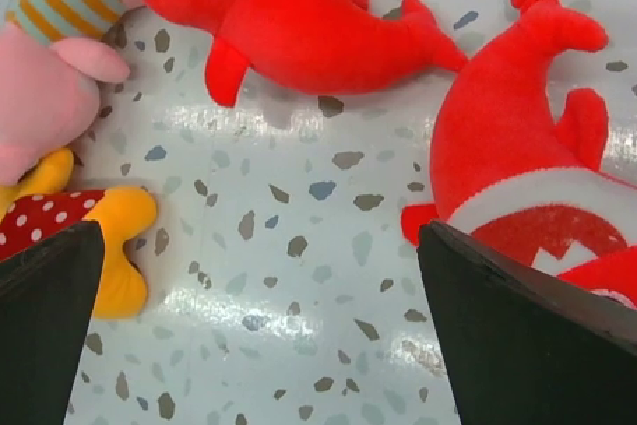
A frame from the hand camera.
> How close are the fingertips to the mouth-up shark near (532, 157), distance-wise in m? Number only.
0.174
